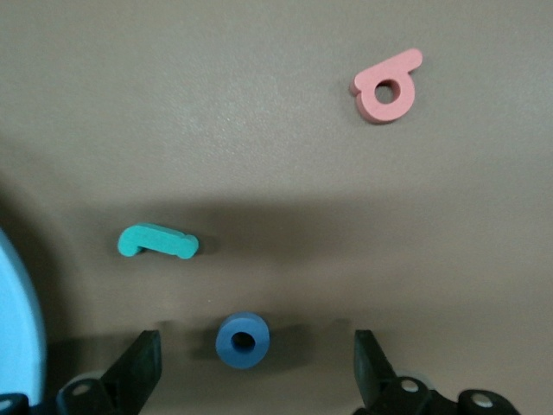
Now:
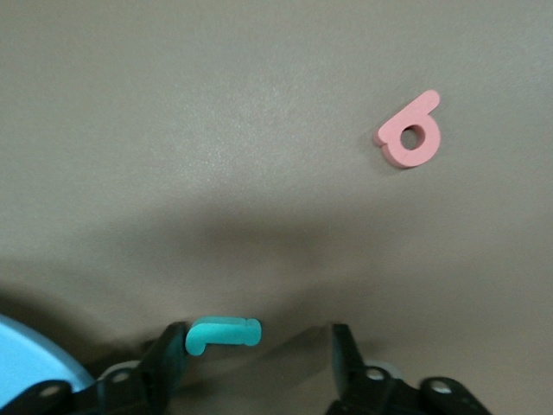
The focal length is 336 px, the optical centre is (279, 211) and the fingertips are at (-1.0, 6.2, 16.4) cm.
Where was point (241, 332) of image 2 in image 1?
[176, 243]
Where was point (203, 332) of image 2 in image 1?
[137, 234]
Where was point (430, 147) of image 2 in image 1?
[403, 105]
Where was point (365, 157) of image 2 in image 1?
[336, 103]
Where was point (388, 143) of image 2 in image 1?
[362, 92]
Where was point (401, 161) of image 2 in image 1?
[372, 113]
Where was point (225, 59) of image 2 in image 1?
out of view
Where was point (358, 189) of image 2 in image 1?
[323, 133]
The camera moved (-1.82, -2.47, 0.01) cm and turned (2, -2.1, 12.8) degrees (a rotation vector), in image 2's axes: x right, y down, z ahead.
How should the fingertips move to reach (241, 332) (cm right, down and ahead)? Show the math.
Match in image 1: (176, 243)
Lens distortion: small
Without the rotation = (176, 243) rotated by (-2, 2.1, -12.8) degrees = (200, 275)
Shift in y = 275 - 332 = -57 px
Pixels from centre = 275 - 211 = 64 px
Depth = (focal length × move down - pixels from centre × move ahead) / shift = (336 × (-2.47) - 64 × 0.01) / (-57) = (-829.92 - 0.64) / (-57) = -830.56 / (-57) = 14.6 cm
Right of the camera = (x - centre x) × depth / focal length = (241 - 279) × 14.6 / 336 = -1.7 cm
Down from the camera = (y - centre y) × depth / focal length = (332 - 211) × 14.6 / 336 = 5.3 cm
Offset = (right, down, depth) - fingertips = (-1.7, 5.3, 14.6) - (-1.0, 6.2, 16.4) = (-0.7, -0.9, -1.8) cm
Between the fingers? maybe
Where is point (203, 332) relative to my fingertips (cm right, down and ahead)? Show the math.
Match in image 1: (137, 234)
Lens distortion: small
Without the rotation = (137, 234) rotated by (-2, 2.1, -12.8) degrees = (160, 275)
Shift in y = 275 - 332 = -57 px
Pixels from centre = 275 - 211 = 64 px
Depth = (focal length × move down - pixels from centre × move ahead) / shift = (336 × (-2.47) - 64 × 0.01) / (-57) = (-829.92 - 0.64) / (-57) = -830.56 / (-57) = 14.6 cm
Right of the camera = (x - centre x) × depth / focal length = (203 - 279) × 14.6 / 336 = -3.3 cm
Down from the camera = (y - centre y) × depth / focal length = (332 - 211) × 14.6 / 336 = 5.3 cm
Offset = (right, down, depth) - fingertips = (-3.3, 5.3, 14.6) - (-1.0, 6.2, 16.4) = (-2.3, -0.9, -1.8) cm
Between the fingers? maybe
